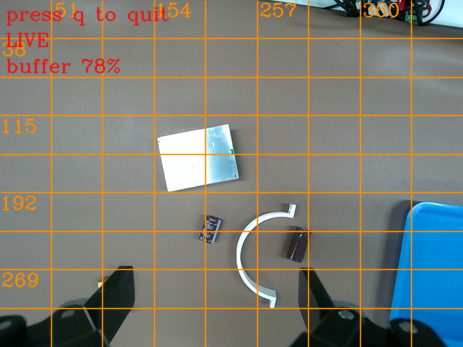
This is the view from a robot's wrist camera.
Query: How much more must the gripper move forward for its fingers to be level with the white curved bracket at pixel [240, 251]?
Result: About 34.5 cm, forward only.
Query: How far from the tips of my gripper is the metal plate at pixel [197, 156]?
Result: That's about 35.3 cm.
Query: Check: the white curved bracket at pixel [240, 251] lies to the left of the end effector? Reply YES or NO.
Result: NO
